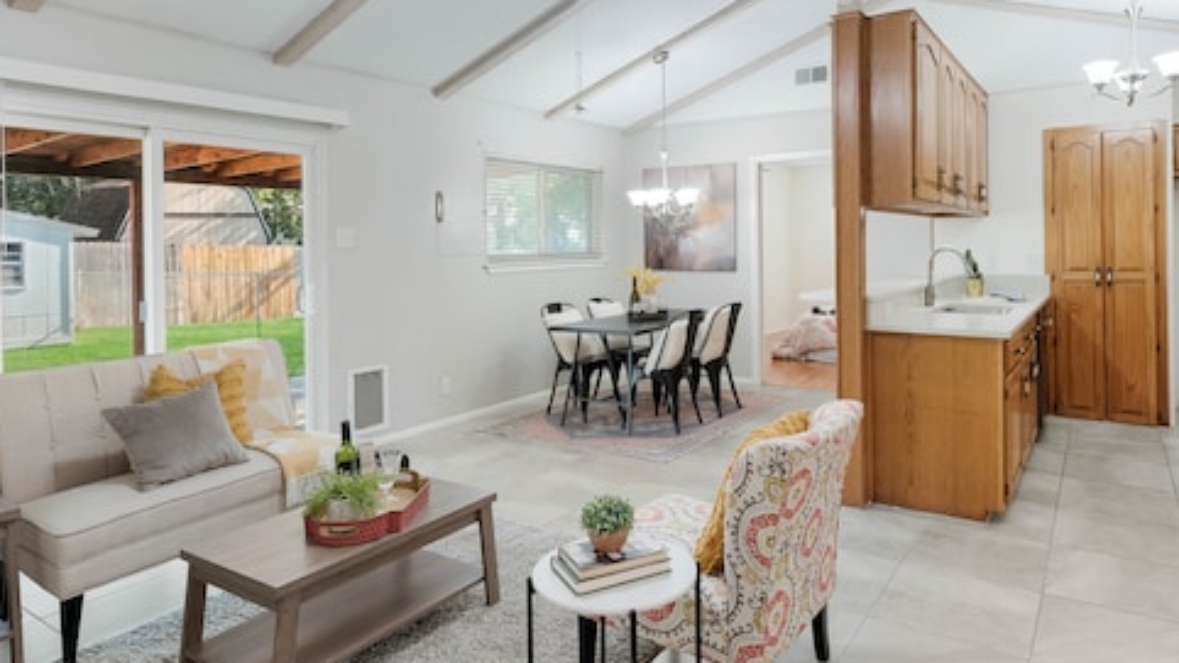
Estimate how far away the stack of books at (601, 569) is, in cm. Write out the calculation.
Edge pixels: (551, 568), (670, 562)
True span ≈ 28.3 cm
Span in pixels = sqrt((670 - 551)^2 + (568 - 562)^2) = 119 px
Focal length ≈ 750 px
Depth = focal length * true span / span in pixels = 750 * 28.3 / 119 = 178.4 cm
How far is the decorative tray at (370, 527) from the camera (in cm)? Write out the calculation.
Edge pixels: (307, 541), (430, 494)
True span ≈ 42.3 cm
Span in pixels = sqrt((430 - 307)^2 + (541 - 494)^2) = 132 px
Depth = focal length * true span / span in pixels = 750 * 42.3 / 132 = 240.3 cm
